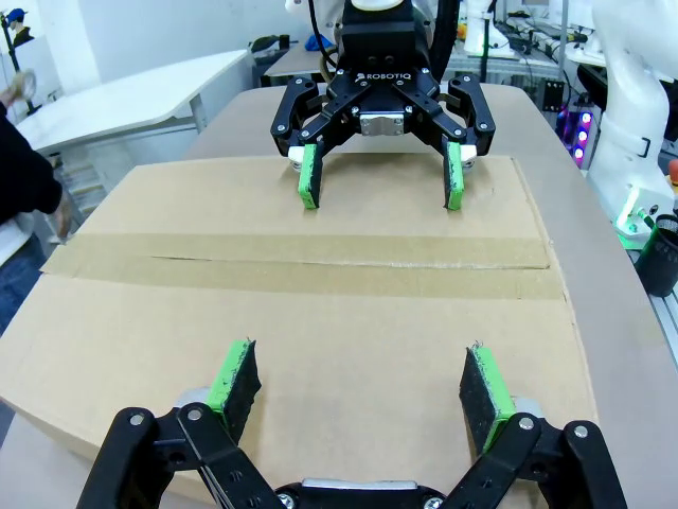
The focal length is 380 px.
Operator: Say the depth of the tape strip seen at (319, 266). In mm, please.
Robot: Approximately 218 millimeters.
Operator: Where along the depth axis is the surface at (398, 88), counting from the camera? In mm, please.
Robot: Estimated at 260 millimeters.
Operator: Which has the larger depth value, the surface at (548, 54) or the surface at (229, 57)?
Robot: The surface at (548, 54) is the more distant one.
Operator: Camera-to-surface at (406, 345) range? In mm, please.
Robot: Estimated at 177 millimeters.
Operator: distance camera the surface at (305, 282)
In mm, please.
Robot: It's roughly 210 millimeters from the lens.
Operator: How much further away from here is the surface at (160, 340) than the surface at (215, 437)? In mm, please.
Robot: 92 millimeters, approximately.
